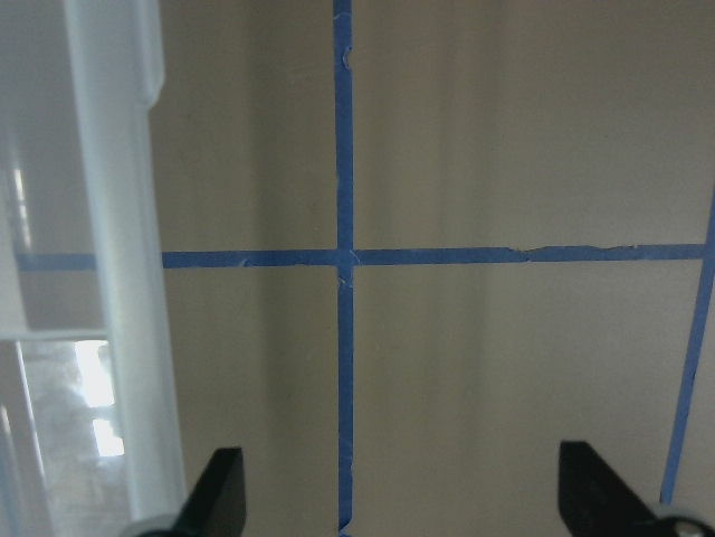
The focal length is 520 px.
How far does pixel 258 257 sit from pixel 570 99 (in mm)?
209

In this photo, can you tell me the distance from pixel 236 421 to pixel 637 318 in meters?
0.28

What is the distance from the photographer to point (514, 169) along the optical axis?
31.4 centimetres

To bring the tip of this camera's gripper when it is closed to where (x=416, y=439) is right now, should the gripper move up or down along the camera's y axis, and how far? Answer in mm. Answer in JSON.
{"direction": "down", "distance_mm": 60}

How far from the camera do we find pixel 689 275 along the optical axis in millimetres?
341

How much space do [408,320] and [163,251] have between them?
15.7cm

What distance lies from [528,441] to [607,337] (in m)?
0.09

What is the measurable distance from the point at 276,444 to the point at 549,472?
197 millimetres

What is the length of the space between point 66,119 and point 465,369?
28.5 centimetres

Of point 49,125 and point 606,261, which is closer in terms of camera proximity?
point 49,125

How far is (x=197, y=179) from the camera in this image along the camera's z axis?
11.85 inches

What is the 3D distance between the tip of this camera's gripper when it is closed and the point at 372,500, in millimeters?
234

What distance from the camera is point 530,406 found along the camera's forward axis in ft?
1.17

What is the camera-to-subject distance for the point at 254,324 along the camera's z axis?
1.071 ft

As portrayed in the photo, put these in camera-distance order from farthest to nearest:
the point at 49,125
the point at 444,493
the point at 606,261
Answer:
the point at 444,493
the point at 606,261
the point at 49,125

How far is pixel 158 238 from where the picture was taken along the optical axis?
1.010 feet

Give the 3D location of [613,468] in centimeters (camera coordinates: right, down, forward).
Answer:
(18.3, 14.8, 37.6)

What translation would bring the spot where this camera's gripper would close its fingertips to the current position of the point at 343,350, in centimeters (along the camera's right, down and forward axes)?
(-2.4, -0.4, 17.6)

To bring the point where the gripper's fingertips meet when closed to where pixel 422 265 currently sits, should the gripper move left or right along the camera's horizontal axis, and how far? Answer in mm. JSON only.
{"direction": "right", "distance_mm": 26}

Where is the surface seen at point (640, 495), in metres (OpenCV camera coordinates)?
(0.207, 0.172, 0.385)

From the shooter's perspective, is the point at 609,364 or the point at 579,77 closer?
the point at 579,77

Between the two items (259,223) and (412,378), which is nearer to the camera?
(259,223)

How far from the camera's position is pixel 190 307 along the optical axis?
1.051 feet

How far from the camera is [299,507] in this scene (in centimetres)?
36.4

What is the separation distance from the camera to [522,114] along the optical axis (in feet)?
1.00

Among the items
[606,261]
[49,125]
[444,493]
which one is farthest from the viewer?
[444,493]

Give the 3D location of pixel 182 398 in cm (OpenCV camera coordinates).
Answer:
(-11.8, 8.7, 33.6)
